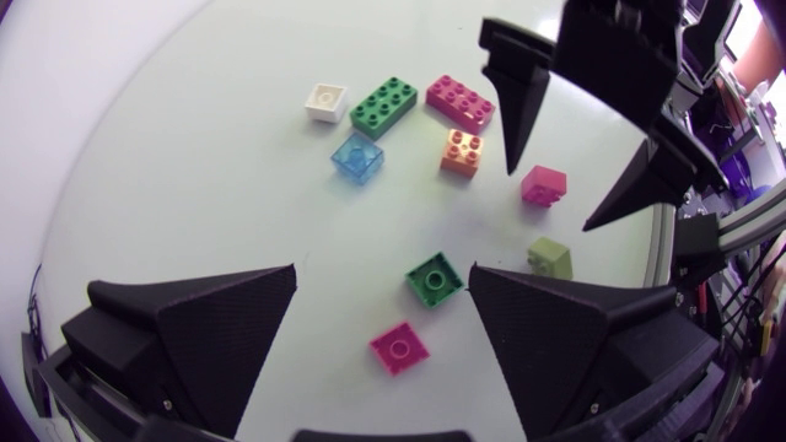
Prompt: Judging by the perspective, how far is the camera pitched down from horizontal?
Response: 73 degrees

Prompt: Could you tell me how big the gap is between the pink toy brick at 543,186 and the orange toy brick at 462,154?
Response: 0.043 metres

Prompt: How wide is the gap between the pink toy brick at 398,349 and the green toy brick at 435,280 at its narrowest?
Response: 0.019 metres

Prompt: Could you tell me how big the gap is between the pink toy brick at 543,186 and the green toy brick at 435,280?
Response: 0.091 metres

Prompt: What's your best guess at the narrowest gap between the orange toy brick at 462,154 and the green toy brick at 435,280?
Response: 0.073 metres

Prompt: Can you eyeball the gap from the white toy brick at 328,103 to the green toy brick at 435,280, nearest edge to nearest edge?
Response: 0.149 metres

